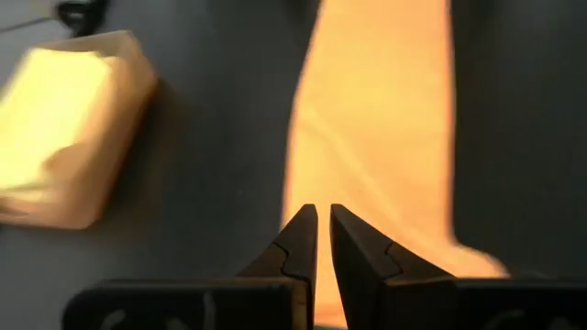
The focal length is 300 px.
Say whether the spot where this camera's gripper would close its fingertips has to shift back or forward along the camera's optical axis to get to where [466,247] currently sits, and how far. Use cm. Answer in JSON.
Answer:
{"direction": "forward", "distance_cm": 11.2}

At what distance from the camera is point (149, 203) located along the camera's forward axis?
32.3 centimetres

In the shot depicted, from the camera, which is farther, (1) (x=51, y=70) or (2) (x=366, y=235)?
(1) (x=51, y=70)

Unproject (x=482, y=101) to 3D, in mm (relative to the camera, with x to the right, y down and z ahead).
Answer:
(172, -62, 271)

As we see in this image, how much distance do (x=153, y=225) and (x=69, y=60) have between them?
24.3 centimetres

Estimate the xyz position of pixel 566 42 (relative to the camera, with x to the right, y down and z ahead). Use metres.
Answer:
(0.253, -0.118, 0.275)

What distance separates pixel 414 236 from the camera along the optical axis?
235 mm

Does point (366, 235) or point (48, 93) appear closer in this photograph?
point (366, 235)

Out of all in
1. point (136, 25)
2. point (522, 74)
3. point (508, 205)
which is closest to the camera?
point (508, 205)

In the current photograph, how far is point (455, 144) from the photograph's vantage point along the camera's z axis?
0.851 feet

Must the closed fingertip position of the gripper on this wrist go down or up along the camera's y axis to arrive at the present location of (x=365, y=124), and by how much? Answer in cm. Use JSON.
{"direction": "up", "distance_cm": 6.3}

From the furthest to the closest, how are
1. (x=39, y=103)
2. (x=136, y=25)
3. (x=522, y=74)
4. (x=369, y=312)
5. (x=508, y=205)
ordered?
1. (x=136, y=25)
2. (x=39, y=103)
3. (x=522, y=74)
4. (x=508, y=205)
5. (x=369, y=312)

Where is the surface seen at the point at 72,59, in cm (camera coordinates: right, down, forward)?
(-27.8, -13.6, 36.6)

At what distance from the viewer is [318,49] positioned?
0.359 meters

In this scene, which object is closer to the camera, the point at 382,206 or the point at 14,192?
the point at 382,206

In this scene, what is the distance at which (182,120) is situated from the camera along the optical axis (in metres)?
0.370

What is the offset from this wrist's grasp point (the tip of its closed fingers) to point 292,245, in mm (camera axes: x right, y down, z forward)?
(-11, 0, -37)

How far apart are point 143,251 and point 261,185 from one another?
13.7 cm

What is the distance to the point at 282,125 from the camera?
32.2 cm

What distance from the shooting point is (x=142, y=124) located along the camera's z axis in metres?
0.387

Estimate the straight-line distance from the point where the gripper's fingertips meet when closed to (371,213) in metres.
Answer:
0.154

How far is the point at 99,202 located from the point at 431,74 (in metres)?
0.392

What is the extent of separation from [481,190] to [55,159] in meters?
0.400

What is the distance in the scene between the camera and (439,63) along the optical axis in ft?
0.995

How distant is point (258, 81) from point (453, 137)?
22.7cm

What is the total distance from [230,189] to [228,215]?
0.028 meters

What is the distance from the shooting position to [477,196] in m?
0.235
